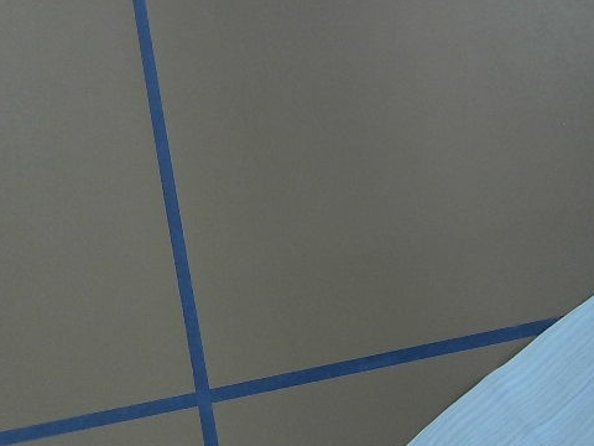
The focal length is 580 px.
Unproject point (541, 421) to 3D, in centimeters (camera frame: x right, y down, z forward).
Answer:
(17.6, 14.3, 41.1)

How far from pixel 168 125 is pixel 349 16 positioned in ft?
0.56

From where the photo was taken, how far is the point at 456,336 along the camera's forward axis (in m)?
0.42

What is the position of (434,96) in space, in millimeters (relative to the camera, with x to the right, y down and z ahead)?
(109, -101, 454)

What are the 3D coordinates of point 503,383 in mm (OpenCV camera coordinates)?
(150, 117, 417)

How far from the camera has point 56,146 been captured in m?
0.46

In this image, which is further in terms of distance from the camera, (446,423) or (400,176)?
(400,176)

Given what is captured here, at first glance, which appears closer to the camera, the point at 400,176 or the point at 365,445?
the point at 365,445

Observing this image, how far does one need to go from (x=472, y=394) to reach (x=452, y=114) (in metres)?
0.21

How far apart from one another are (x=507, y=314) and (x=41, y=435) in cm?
35.2

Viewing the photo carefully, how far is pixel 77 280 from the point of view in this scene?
43.8 centimetres

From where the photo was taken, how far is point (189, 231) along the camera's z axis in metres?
0.44

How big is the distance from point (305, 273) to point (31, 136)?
0.787ft

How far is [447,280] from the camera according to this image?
43.1 cm

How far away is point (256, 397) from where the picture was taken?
1.382 ft

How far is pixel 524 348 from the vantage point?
42.2 centimetres

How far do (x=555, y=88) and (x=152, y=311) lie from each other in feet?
1.17

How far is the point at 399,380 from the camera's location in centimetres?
42.1

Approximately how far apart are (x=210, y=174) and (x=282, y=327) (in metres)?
0.13

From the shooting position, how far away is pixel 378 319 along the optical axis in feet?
1.40
